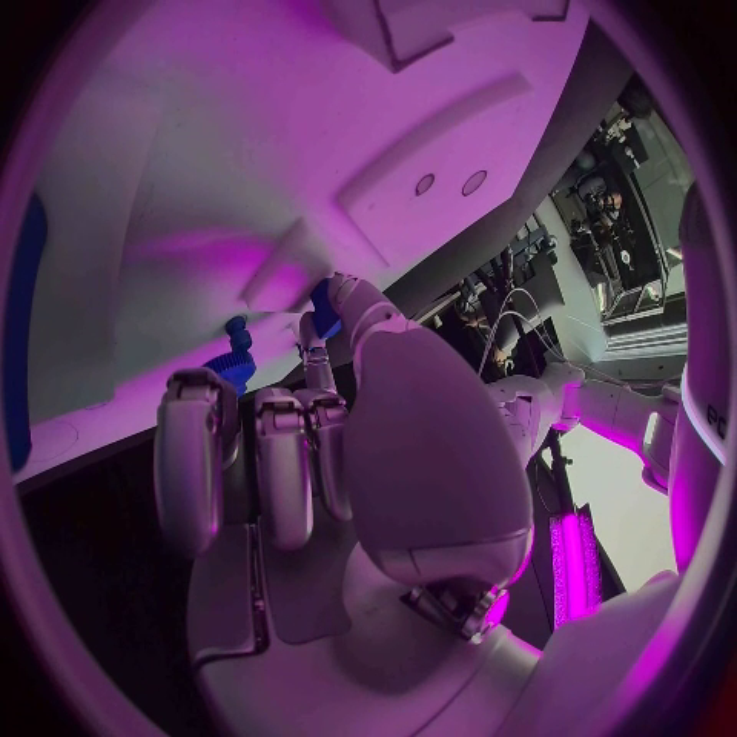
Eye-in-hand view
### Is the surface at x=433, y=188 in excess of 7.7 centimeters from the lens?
Yes.

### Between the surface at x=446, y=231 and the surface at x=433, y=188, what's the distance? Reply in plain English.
Straight-line distance, the surface at x=446, y=231 to the surface at x=433, y=188: 7.7 centimeters.

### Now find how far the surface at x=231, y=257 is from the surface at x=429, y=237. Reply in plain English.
The straight-line distance between the surface at x=429, y=237 and the surface at x=231, y=257 is 15.1 centimeters.

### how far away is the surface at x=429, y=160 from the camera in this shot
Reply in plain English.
The camera is separated from the surface at x=429, y=160 by 7.6 centimeters.

